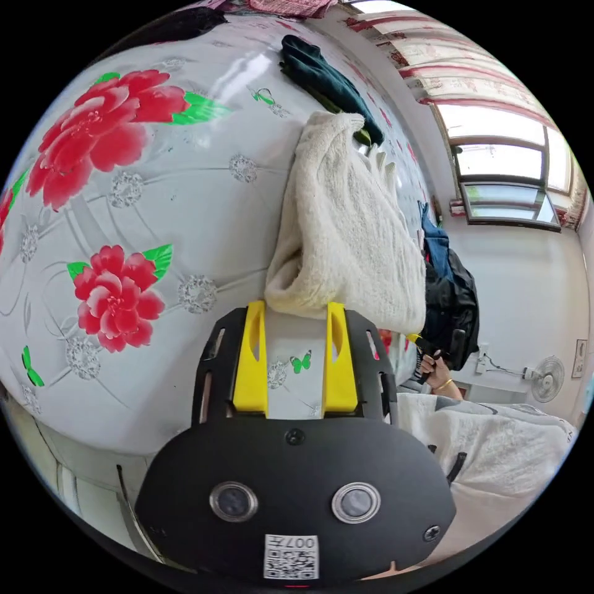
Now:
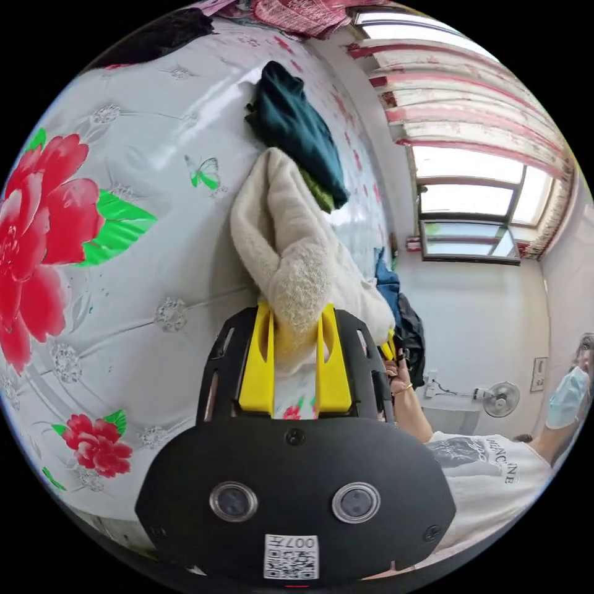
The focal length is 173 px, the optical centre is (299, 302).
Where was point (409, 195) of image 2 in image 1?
[444, 156]
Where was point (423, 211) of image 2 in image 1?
[462, 173]
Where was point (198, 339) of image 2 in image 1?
[263, 196]
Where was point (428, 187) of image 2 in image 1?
[462, 148]
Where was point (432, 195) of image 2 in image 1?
[466, 156]
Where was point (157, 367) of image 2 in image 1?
[218, 207]
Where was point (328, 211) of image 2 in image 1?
[368, 144]
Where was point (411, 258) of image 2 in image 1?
[457, 222]
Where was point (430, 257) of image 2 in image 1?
[476, 220]
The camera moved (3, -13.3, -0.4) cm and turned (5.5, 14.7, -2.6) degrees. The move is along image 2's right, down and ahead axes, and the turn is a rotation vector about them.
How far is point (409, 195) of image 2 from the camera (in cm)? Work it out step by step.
Match in image 1: (444, 156)
Lens distortion: too large to triangulate
Depth by eye ≈ 129.2 cm
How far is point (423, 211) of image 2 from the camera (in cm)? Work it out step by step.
Match in image 1: (462, 173)
Lens distortion: too large to triangulate
Depth by eye ≈ 164.2 cm
